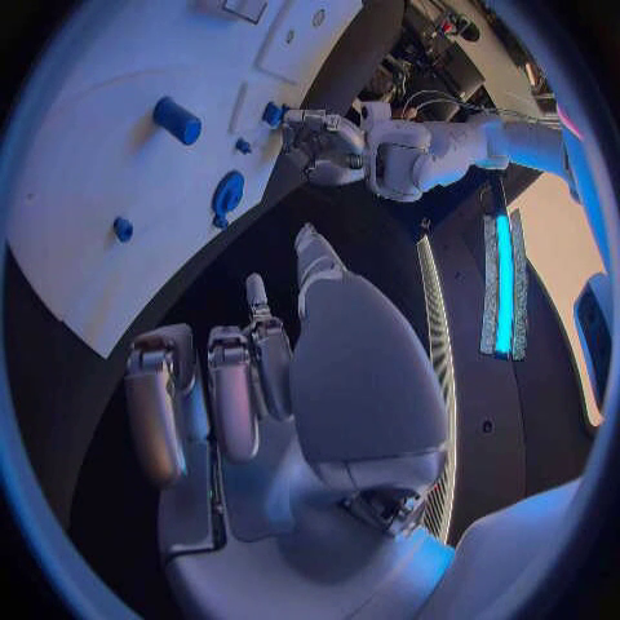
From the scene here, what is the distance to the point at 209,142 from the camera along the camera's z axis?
0.449 ft

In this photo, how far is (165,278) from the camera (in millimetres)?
203

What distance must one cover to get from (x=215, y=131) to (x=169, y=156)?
0.190 feet

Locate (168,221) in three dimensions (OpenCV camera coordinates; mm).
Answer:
(-158, -80, 153)

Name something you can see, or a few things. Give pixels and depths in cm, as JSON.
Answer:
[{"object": "small peg", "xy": [271, 114], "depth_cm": 16.9}]

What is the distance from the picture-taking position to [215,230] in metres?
0.273

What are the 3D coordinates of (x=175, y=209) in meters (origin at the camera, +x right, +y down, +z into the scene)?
(-0.150, -0.090, 0.153)

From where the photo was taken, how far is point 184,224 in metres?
0.183

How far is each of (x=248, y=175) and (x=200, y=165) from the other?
12.8cm

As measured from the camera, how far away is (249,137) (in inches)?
7.47

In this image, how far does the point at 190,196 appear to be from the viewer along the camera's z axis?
0.542 ft

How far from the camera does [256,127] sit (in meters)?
0.182

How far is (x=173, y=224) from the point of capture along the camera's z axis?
6.45 inches
